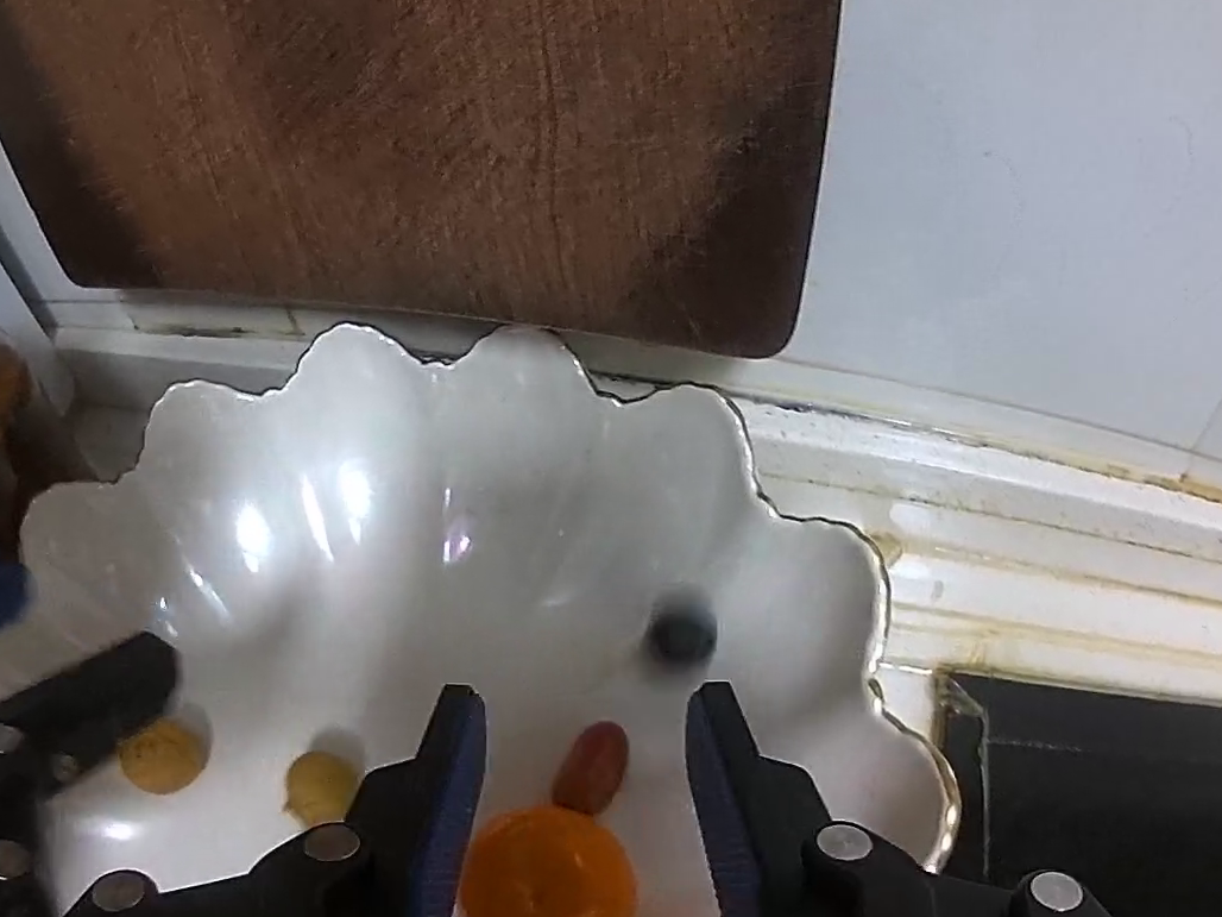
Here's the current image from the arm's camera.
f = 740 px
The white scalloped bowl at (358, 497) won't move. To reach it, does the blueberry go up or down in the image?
up
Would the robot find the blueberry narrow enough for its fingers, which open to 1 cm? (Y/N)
N
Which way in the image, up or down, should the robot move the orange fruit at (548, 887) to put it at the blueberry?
up
